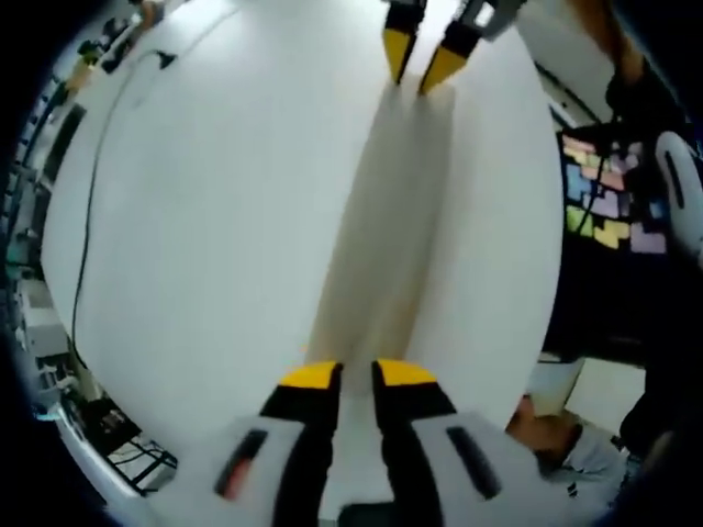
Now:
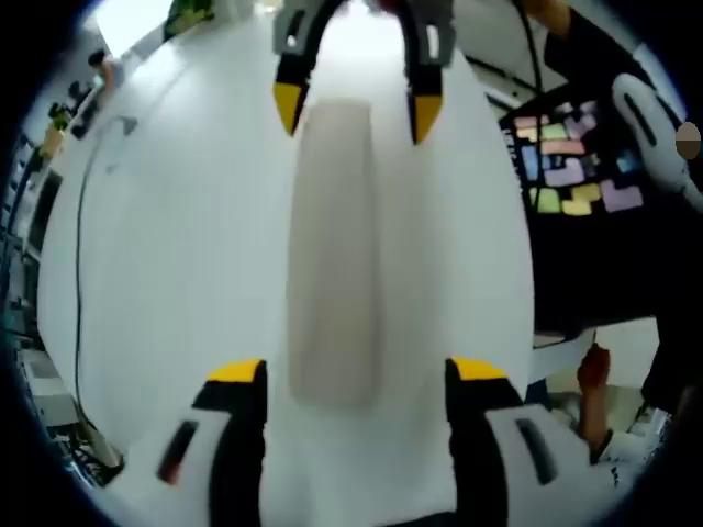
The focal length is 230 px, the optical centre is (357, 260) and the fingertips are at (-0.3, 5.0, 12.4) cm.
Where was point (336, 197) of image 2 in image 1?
[408, 174]
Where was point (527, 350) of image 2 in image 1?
[532, 366]
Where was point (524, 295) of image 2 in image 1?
[542, 313]
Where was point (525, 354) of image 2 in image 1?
[529, 369]
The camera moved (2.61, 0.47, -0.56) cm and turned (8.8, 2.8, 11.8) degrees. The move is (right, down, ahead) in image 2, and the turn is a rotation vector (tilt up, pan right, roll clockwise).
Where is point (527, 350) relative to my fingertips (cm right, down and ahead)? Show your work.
Same point in image 1: (532, 366)
Lens distortion: too large to triangulate
Depth by eye: about 14.5 cm
Right of the camera: about 14.5 cm
Down from the camera: about 7.7 cm
Offset = (right, down, depth) - fingertips = (14.5, 7.7, 14.5) - (-0.3, 5.0, 12.4) = (14.8, 2.7, 2.1) cm
Between the fingers? no
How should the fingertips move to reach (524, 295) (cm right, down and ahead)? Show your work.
Same point in image 1: (542, 313)
Lens distortion: too large to triangulate
Depth by eye: about 15.6 cm
Right of the camera: about 14.2 cm
Down from the camera: about 3.0 cm
Offset = (right, down, depth) - fingertips = (14.2, 3.0, 15.6) - (-0.3, 5.0, 12.4) = (14.5, -2.0, 3.2) cm
Between the fingers? no
